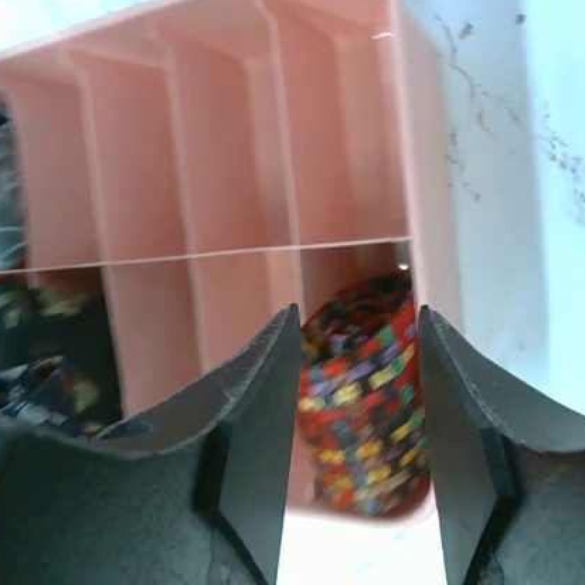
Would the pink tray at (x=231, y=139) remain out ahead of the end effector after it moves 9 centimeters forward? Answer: yes
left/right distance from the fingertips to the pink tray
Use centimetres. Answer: left 7.1 centimeters
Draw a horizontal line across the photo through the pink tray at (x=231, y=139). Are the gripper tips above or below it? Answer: below
